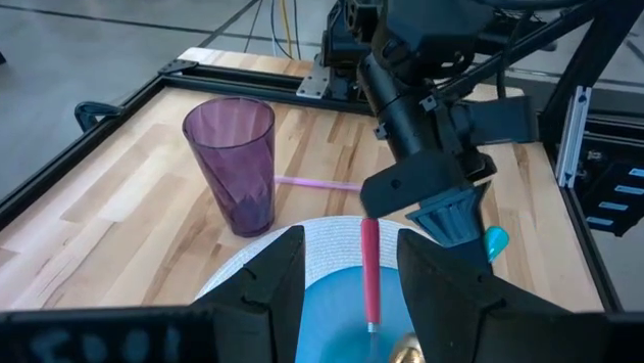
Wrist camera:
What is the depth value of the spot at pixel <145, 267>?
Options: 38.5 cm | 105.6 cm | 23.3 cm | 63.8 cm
38.5 cm
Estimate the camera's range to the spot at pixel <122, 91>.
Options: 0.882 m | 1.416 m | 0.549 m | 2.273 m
2.273 m
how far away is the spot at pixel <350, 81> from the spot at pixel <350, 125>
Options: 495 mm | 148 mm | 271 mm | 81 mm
81 mm
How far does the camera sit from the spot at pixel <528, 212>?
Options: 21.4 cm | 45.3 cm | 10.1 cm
45.3 cm
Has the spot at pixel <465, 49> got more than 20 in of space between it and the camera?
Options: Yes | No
No
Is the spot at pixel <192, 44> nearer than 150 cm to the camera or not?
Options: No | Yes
No
